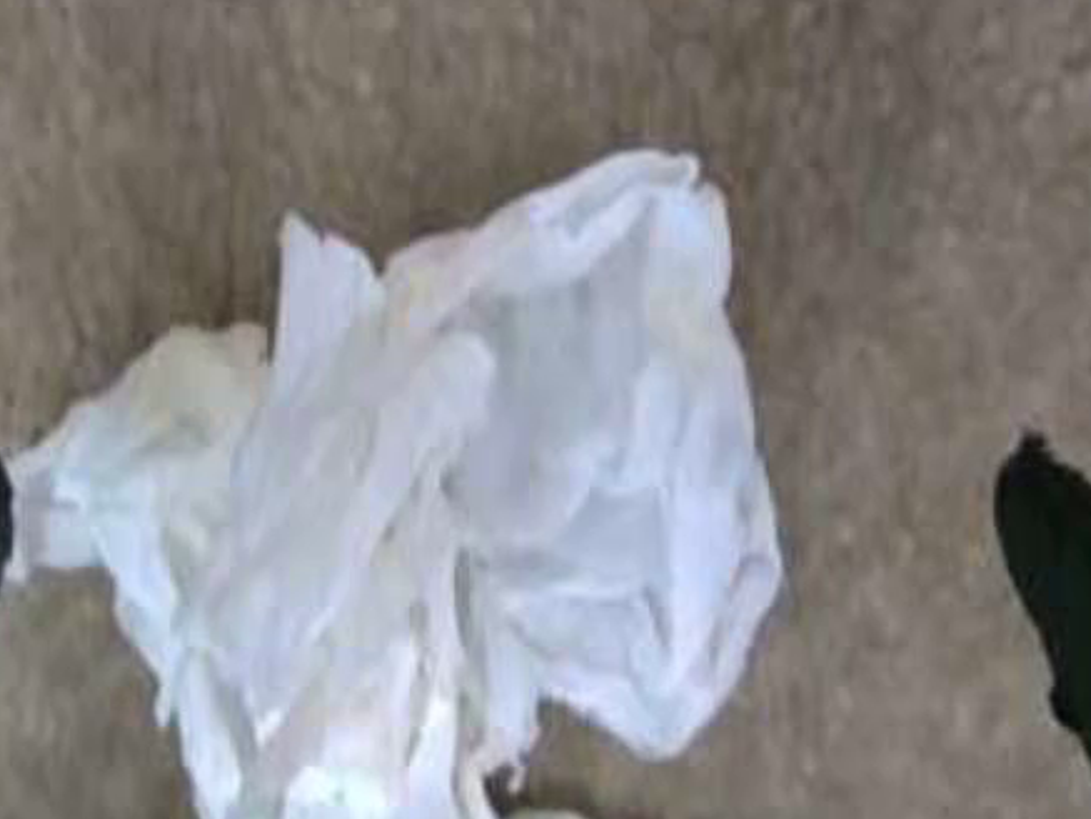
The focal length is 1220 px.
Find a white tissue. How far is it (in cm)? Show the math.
Pixel: (480, 503)
Endpoints: (130, 640), (772, 515)
Span in pixels = sqrt((772 - 130)^2 + (640 - 515)^2) = 654 px
Physical span ≈ 7.9 cm
Distance = focal length * physical span / span in pixels = 1220 * 7.9 / 654 = 14.7 cm
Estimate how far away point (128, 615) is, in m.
0.149
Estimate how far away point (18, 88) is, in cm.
14.1
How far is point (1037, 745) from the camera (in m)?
0.161
